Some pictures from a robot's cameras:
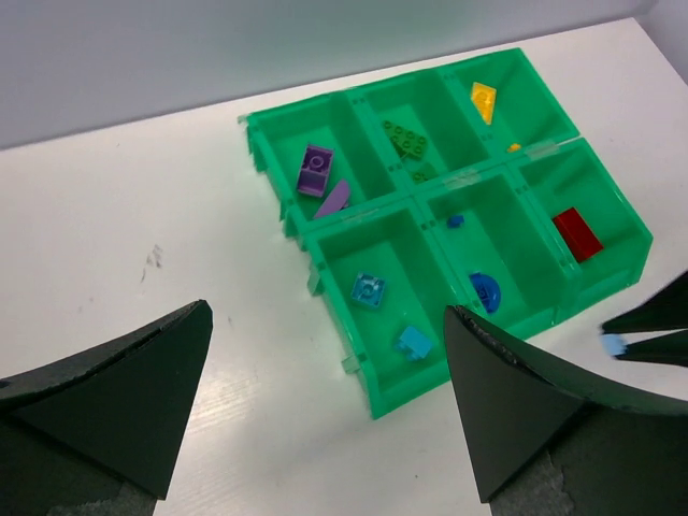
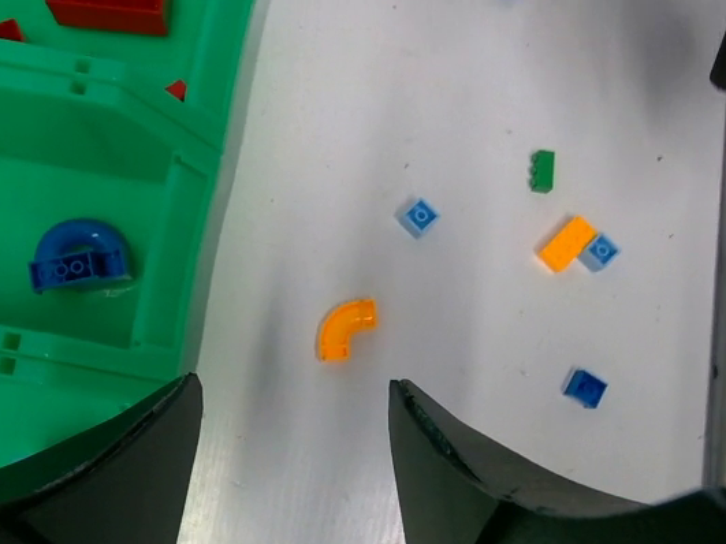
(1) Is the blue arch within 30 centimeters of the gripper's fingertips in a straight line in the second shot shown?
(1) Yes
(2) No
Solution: 1
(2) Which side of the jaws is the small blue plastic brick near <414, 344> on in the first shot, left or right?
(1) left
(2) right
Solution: 2
